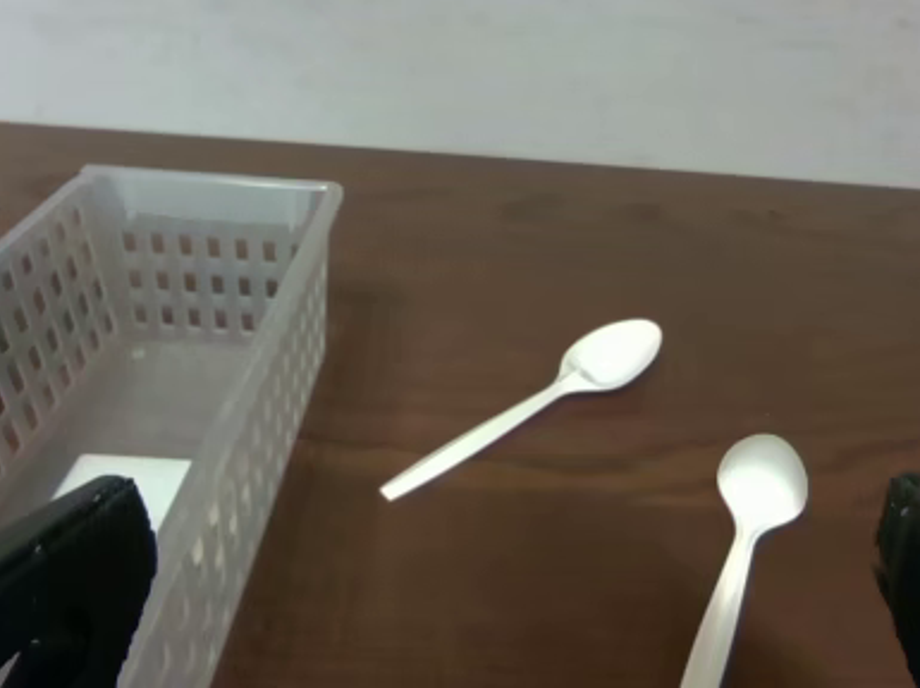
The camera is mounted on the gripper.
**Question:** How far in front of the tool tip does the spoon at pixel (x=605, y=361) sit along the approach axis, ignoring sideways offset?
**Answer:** 26.3 cm

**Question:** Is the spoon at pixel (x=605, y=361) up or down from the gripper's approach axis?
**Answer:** down

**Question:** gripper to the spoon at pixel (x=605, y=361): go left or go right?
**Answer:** right

